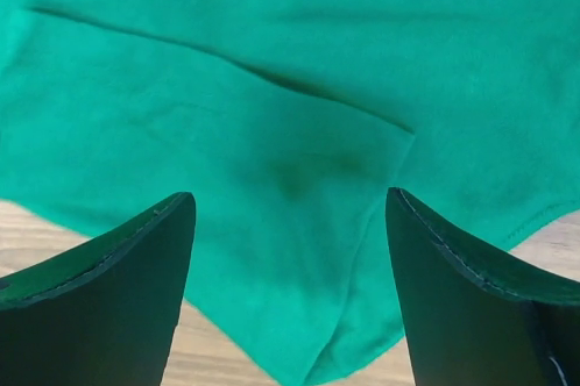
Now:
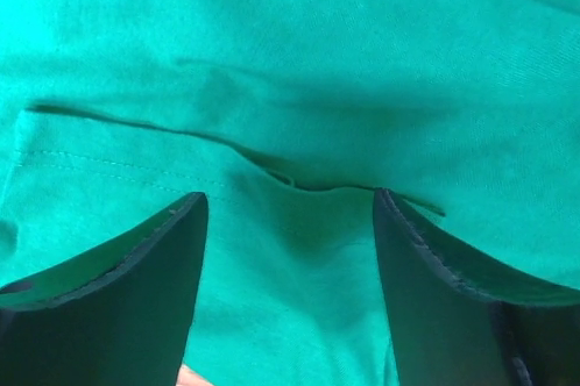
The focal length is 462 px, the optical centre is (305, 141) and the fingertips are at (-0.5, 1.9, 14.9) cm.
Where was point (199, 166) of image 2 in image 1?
[191, 77]
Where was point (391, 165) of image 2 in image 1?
[371, 78]
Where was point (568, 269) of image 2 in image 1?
[517, 183]
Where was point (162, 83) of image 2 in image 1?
out of view
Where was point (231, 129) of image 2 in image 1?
[226, 38]
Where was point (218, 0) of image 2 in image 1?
out of view
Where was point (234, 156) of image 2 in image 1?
[226, 67]
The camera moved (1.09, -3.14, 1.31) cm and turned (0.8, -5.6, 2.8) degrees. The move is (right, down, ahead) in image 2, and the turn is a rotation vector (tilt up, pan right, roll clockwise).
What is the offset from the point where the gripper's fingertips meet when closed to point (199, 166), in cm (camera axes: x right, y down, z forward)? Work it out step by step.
Same point in image 1: (191, 77)
Lens distortion: small
Without the rotation = (191, 77) rotated by (-0.8, 5.6, -2.8) degrees = (235, 89)
Disparity in y = 89 − 166 = -77 px
Pixels from centre = 89 − 141 = -52 px
Depth = (focal length × move down − pixels from centre × move ahead) / disparity = (462 × (-3.14) − (-52) × 1.31) / (-77) = (-1450.68 − (-68.12)) / (-77) = -1382.56 / (-77) = 18.0 cm
Right of the camera = (x − centre x) × depth / focal length = (199 − 305) × 18.0 / 462 = -4.1 cm
Down from the camera = (y − centre y) × depth / focal length = (166 − 141) × 18.0 / 462 = 1.0 cm
From the fingertips = (right, down, depth) − fingertips = (-4.1, 1.0, 18.0) − (-0.5, 1.9, 14.9) = (-3.6, -0.9, 3.1) cm
Would the fingertips close on that exact spot? no
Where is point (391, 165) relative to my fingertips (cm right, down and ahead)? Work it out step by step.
Same point in image 1: (371, 78)
Lens distortion: small
Without the rotation = (371, 78) rotated by (-0.8, 5.6, -2.8) degrees = (415, 79)
Disparity in y = 79 − 165 = -86 px
Pixels from centre = 79 − 141 = -62 px
Depth = (focal length × move down − pixels from centre × move ahead) / disparity = (462 × (-3.14) − (-62) × 1.31) / (-86) = (-1450.68 − (-81.22)) / (-86) = -1369.46 / (-86) = 15.9 cm
Right of the camera = (x − centre x) × depth / focal length = (391 − 305) × 15.9 / 462 = 3.0 cm
Down from the camera = (y − centre y) × depth / focal length = (165 − 141) × 15.9 / 462 = 0.8 cm
From the fingertips = (right, down, depth) − fingertips = (3.0, 0.8, 15.9) − (-0.5, 1.9, 14.9) = (3.5, -1.1, 1.0) cm
Would the fingertips close on that exact spot? maybe
